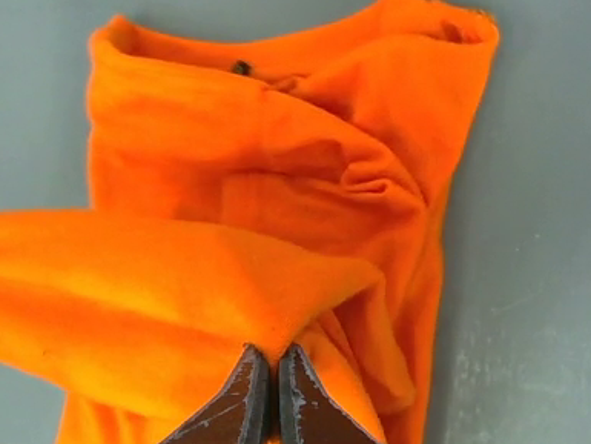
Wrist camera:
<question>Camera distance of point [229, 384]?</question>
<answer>It's roughly 112 mm from the lens.</answer>
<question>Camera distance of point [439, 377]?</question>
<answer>It's roughly 256 mm from the lens.</answer>
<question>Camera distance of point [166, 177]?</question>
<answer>It's roughly 277 mm from the lens.</answer>
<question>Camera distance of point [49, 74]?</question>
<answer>It's roughly 333 mm from the lens.</answer>
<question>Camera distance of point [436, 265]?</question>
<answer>It's roughly 247 mm from the lens.</answer>
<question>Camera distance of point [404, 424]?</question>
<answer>It's roughly 254 mm from the lens.</answer>
